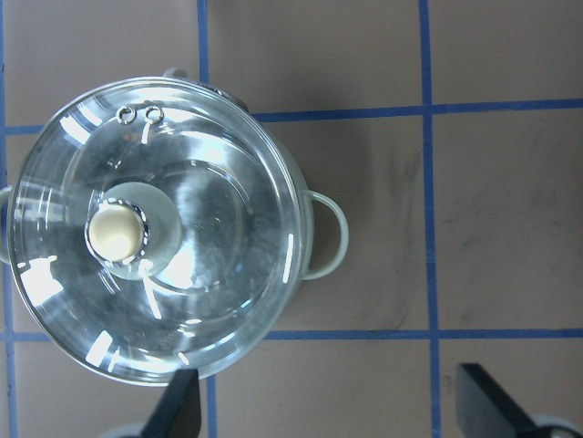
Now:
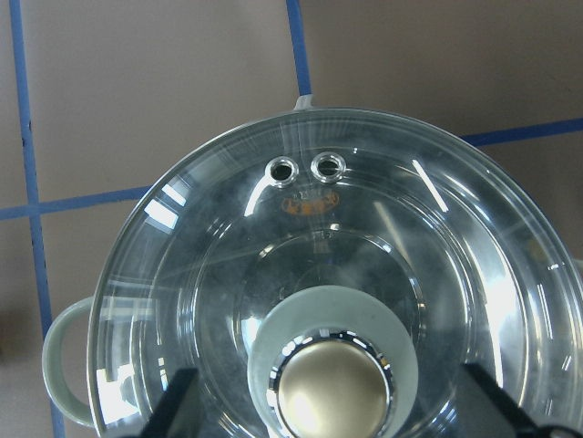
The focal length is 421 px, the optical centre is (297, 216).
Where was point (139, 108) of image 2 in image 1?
[83, 63]
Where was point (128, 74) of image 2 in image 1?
[77, 37]
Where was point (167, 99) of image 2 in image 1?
[103, 59]
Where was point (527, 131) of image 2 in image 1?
[358, 112]
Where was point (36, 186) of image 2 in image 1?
[4, 114]
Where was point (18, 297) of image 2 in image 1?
out of view
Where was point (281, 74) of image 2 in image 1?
[187, 49]
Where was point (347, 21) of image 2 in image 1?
[239, 14]
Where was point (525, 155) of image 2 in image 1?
[354, 129]
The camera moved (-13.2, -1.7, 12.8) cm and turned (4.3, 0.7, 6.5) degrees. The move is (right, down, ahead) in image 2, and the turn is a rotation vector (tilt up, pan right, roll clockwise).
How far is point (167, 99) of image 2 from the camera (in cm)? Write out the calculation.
Same point in image 1: (103, 59)
Lens distortion: small
With the camera's turn undone = (103, 59) rotated by (-4.3, -0.7, -6.5) degrees = (87, 116)
Parallax in x = 87 - 167 = -80 px
Pixels from centre = 87 - 297 = -210 px
Depth = (focal length * move right - pixels from centre * move ahead) / parallax = (421 * (-13.2) - (-210) * 12.8) / (-80) = (-5557.2 - (-2688)) / (-80) = -2869.2 / (-80) = 35.9 cm
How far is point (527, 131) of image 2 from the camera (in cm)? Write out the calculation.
Same point in image 1: (358, 112)
Lens distortion: small
With the camera's turn undone = (358, 112) rotated by (-4.3, -0.7, -6.5) degrees = (342, 139)
Parallax in x = 342 - 527 = -185 px
Pixels from centre = 342 - 297 = 45 px
Depth = (focal length * move right - pixels from centre * move ahead) / parallax = (421 * (-13.2) - 45 * 12.8) / (-185) = (-5557.2 - 576) / (-185) = -6133.2 / (-185) = 33.2 cm
